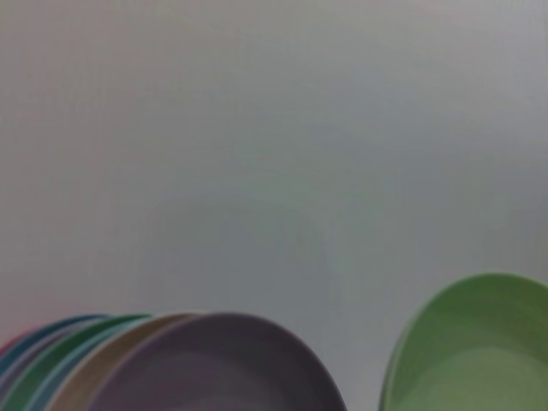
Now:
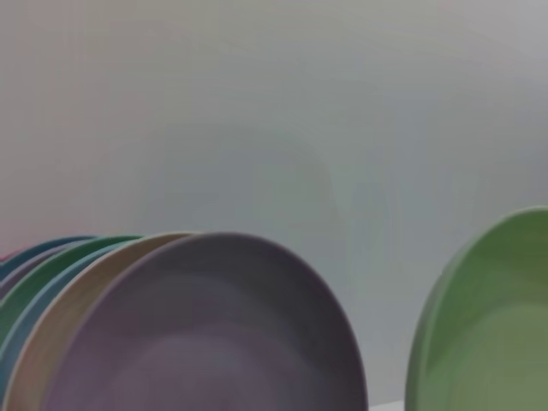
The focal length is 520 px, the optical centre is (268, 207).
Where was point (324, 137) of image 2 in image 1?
[315, 205]
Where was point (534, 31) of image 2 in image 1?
[506, 96]
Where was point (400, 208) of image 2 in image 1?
[391, 268]
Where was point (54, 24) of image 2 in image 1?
[62, 117]
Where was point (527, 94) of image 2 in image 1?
[504, 155]
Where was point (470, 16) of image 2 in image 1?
[444, 87]
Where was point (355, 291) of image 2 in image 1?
[353, 352]
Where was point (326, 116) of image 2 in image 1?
[315, 186]
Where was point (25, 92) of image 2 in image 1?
[36, 179]
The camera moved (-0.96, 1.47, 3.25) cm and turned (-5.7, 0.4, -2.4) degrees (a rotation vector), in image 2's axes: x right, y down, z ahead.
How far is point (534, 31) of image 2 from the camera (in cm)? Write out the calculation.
Same point in image 1: (506, 96)
Lens distortion: small
With the camera's turn undone = (506, 96) rotated by (5.7, -0.4, 2.4) degrees = (513, 51)
Parallax in x = 513 - 534 = -21 px
Pixels from centre = 513 - 268 = 245 px
Depth = (focal length * move right - pixels from centre * move ahead) / parallax = (520 * (-0.96) - 245 * 3.25) / (-21) = (-499.2 - 796.25) / (-21) = -1295.45 / (-21) = 61.7 cm
